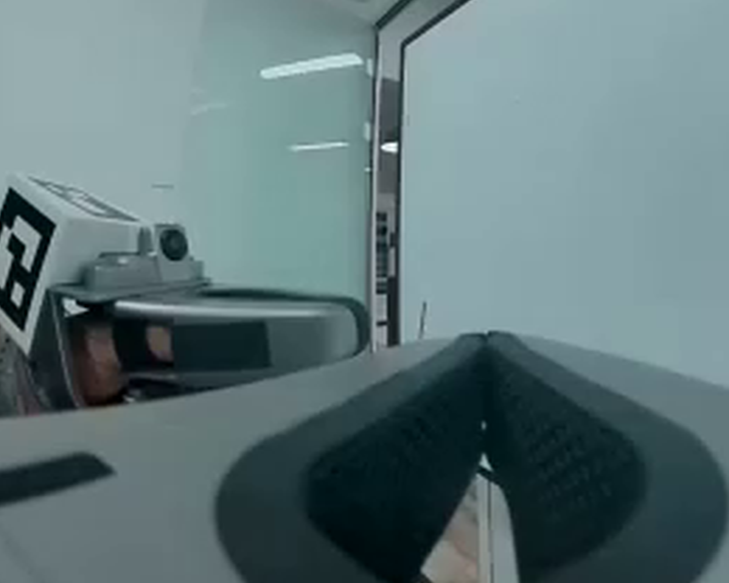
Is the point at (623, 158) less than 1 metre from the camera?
Yes.
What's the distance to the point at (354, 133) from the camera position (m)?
1.971
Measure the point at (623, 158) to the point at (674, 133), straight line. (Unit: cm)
7.6
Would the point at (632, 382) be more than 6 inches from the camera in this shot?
No.
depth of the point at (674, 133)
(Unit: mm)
364
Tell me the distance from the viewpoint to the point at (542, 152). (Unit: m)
0.561
